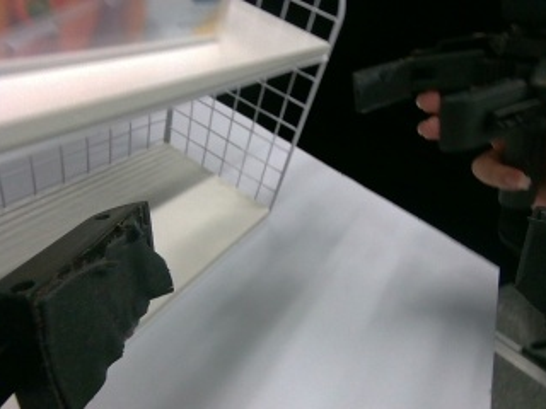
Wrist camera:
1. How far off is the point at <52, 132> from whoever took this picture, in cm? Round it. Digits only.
13
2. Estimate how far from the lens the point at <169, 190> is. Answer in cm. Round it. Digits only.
39
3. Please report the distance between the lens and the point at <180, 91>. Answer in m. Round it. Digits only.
0.18
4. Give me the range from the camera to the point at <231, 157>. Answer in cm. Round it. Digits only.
48
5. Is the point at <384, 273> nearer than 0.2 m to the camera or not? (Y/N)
N
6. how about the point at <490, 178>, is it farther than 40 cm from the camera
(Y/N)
N
